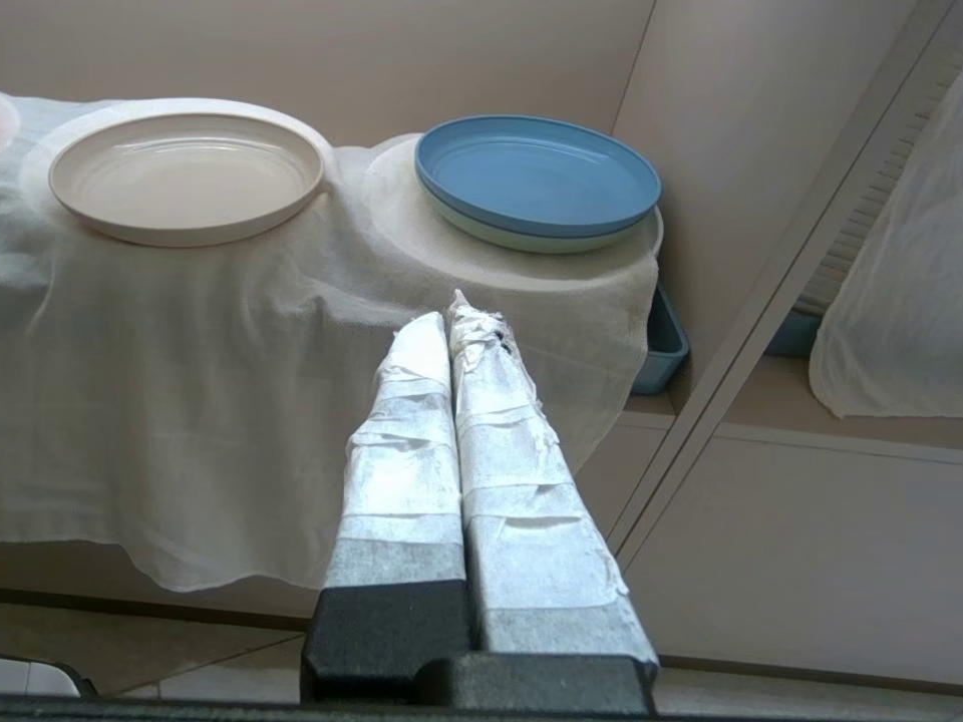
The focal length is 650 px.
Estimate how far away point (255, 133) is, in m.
0.55
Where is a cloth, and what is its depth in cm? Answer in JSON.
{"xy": [46, 382], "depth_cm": 45.7}
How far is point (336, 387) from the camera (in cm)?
46.2
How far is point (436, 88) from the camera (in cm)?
65.4
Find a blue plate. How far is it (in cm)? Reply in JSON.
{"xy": [533, 173], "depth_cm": 54.6}
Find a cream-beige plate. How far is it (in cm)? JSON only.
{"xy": [180, 182], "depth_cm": 49.5}
